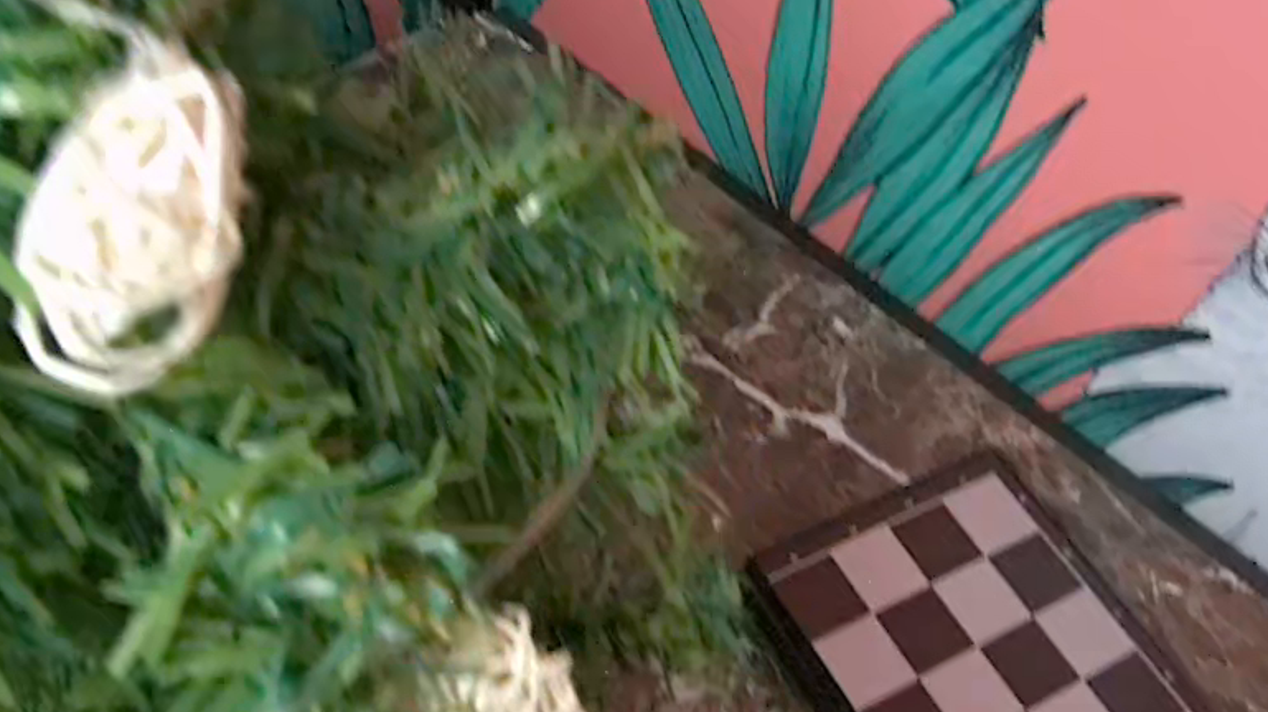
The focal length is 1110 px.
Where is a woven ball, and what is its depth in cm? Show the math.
Location: (124, 249)
Endpoints: (66, 386), (204, 70)
Size in pixels = sqrt((204 - 66)^2 + (386 - 70)^2) = 345 px
Real size: about 3.6 cm
Distance = focal length * real size / size in pixels = 1110 * 3.6 / 345 = 11.6 cm
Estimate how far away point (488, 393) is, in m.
0.18
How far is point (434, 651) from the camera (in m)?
0.16
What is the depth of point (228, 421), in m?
0.15
